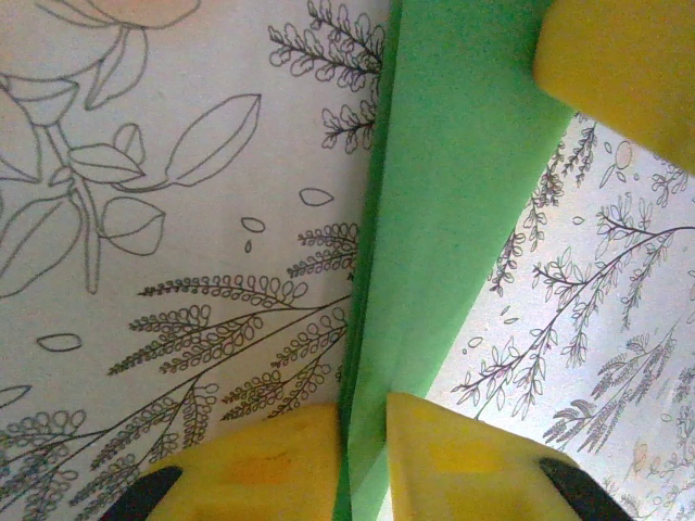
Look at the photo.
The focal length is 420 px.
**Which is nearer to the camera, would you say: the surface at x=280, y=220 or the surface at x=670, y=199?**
Should be the surface at x=280, y=220.

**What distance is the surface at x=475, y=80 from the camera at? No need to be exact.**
Maybe 88 mm.

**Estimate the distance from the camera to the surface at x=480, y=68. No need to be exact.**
The surface at x=480, y=68 sits about 87 mm away.

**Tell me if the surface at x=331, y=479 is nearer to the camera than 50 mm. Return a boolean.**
False

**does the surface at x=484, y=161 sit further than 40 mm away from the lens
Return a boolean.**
True

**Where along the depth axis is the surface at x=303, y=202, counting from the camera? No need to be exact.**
It's roughly 80 mm from the lens.

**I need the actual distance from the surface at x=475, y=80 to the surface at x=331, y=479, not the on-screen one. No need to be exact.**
Best guess: 86 mm.

